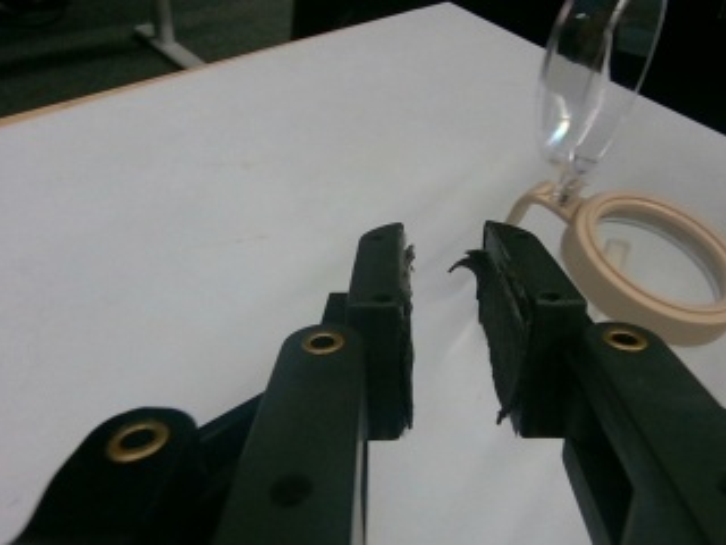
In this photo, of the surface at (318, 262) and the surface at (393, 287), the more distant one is the surface at (318, 262).
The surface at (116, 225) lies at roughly 29.7 centimetres from the camera.
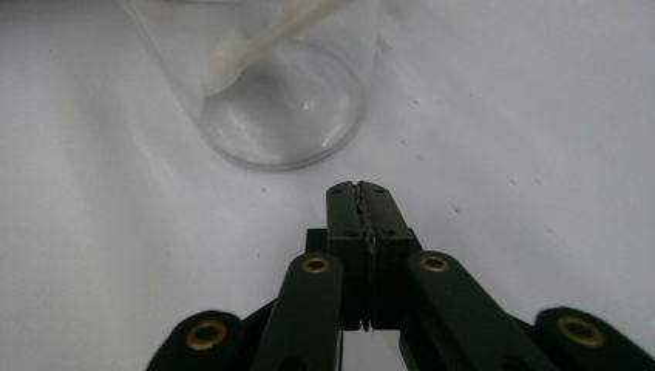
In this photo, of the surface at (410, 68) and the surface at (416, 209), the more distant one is the surface at (410, 68).
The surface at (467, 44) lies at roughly 16.8 centimetres from the camera.
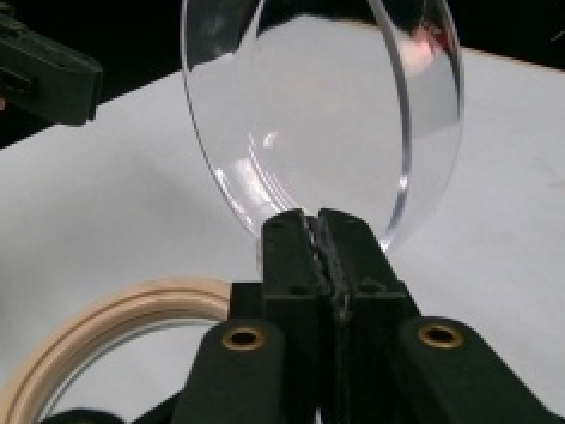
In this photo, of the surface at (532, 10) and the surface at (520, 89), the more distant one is the surface at (532, 10).
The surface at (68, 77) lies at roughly 19.2 centimetres from the camera.
